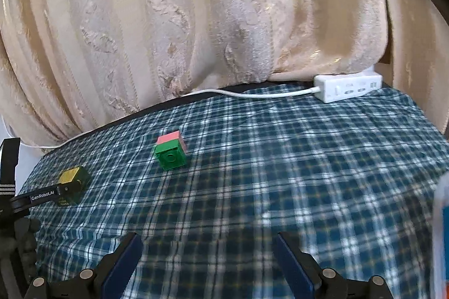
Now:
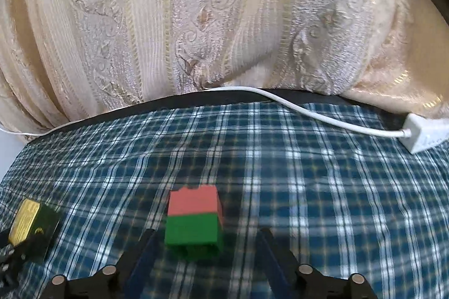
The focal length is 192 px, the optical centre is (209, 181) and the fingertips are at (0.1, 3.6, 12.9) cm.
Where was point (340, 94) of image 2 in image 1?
[267, 80]
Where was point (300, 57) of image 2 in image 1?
[232, 62]
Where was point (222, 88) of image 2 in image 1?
[190, 94]
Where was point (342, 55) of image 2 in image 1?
[254, 54]
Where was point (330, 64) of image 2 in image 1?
[249, 61]
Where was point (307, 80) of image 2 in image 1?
[241, 76]
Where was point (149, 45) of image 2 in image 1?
[140, 71]
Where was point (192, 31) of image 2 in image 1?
[166, 59]
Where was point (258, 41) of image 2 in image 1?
[205, 59]
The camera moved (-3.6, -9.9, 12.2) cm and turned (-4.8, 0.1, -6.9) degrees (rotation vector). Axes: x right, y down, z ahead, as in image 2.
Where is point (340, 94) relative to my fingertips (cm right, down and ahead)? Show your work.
Match in image 1: (267, 80)
Lens distortion: too large to triangulate
Estimated depth ≈ 19.9 cm
Right of the camera ≈ 18.3 cm
Down from the camera ≈ -12.1 cm
From the fingertips = (right, down, depth) − fingertips = (18.3, -12.1, 19.9) − (0.1, 3.6, 12.9) = (18.2, -15.7, 7.0) cm
Would the fingertips close on that exact spot? no
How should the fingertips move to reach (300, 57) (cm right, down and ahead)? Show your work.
Match in image 1: (232, 62)
Lens distortion: too large to triangulate
Estimated depth ≈ 17.3 cm
Right of the camera ≈ 10.9 cm
Down from the camera ≈ -14.9 cm
From the fingertips = (right, down, depth) − fingertips = (10.9, -14.9, 17.3) − (0.1, 3.6, 12.9) = (10.8, -18.5, 4.4) cm
Would the fingertips close on that exact spot? no
